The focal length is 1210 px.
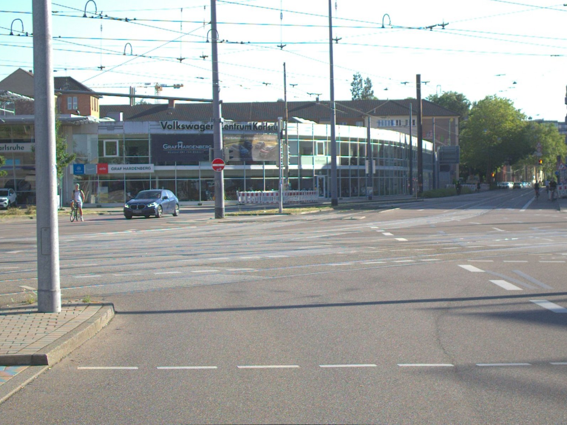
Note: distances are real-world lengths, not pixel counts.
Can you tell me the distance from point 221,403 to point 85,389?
117 cm

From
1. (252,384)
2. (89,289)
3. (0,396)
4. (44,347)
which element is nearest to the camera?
(0,396)

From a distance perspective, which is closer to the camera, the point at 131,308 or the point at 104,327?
the point at 104,327

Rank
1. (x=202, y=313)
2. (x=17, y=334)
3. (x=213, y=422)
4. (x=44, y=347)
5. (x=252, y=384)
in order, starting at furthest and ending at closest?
(x=202, y=313) > (x=17, y=334) > (x=44, y=347) > (x=252, y=384) > (x=213, y=422)

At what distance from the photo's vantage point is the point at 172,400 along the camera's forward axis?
8893mm

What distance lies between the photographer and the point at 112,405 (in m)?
8.68

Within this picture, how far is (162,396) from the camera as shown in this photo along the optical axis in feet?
29.6

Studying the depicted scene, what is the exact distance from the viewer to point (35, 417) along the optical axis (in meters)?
8.22

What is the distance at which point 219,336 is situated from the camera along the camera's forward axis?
505 inches

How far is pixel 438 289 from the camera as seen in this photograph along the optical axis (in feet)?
59.9

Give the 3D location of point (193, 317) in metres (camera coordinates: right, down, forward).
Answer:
(-1.08, 1.25, 14.59)

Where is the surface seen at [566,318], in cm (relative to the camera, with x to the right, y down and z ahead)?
(345, 128, 1479)

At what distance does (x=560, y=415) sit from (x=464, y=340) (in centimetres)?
430

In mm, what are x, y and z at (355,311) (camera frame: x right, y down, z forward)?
(903, 1242, 15304)

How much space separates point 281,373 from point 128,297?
22.6 ft

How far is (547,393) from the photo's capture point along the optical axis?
960 centimetres

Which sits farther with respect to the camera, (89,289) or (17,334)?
(89,289)

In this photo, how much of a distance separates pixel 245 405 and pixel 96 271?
13.6 m

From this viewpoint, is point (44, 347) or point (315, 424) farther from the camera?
point (44, 347)

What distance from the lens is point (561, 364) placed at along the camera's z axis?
11070 mm

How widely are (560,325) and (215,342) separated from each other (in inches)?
169

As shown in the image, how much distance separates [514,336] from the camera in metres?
13.0

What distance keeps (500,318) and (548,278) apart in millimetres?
5345
